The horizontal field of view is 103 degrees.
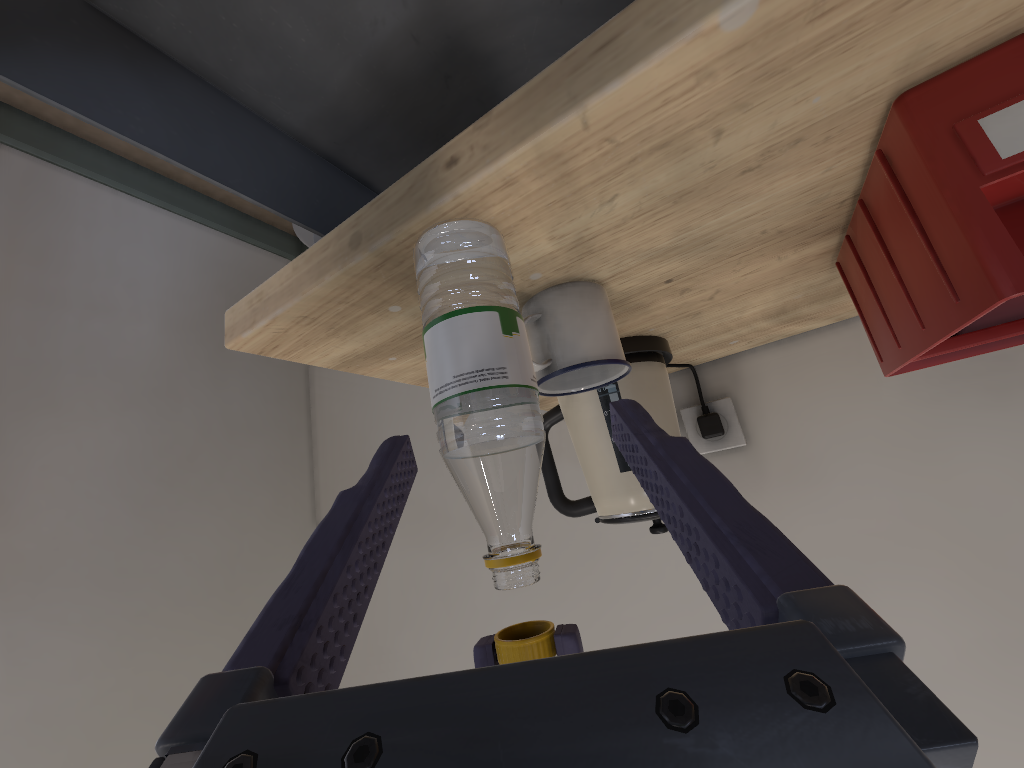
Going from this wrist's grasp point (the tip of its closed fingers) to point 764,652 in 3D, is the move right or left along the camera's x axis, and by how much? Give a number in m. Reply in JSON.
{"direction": "right", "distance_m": 0.032}

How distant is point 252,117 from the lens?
31.6 cm

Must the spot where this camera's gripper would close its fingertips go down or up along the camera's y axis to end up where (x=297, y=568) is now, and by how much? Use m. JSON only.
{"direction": "down", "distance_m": 0.022}

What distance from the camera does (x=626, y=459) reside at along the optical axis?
14.6 centimetres

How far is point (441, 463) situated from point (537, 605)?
0.385 m

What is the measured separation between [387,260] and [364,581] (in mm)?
226

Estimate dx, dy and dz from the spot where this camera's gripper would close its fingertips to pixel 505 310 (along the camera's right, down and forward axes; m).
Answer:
(-0.004, -0.064, 0.071)

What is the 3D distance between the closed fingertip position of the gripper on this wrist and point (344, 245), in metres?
0.199

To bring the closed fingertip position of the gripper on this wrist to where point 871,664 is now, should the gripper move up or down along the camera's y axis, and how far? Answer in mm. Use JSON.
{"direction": "down", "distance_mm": 18}

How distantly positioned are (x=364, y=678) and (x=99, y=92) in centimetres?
123.4

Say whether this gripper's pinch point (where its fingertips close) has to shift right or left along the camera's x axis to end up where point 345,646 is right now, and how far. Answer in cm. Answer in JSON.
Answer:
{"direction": "left", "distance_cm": 3.6}

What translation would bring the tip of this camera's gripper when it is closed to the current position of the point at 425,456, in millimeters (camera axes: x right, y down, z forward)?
(-221, 164, 877)

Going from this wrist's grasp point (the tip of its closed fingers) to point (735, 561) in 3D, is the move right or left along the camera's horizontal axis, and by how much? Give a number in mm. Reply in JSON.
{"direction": "right", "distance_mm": 43}

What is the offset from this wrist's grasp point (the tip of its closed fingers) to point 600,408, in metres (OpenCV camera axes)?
(0.111, 0.009, 0.345)

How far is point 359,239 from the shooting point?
0.894 feet

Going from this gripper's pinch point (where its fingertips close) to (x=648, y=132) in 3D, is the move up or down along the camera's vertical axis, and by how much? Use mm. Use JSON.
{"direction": "up", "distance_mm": 154}

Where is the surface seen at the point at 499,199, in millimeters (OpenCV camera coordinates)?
(-7, -110, 243)

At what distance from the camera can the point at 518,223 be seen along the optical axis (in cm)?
26.7

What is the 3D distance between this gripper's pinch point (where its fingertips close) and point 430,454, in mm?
907

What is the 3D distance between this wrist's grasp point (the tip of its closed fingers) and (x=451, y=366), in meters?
0.073
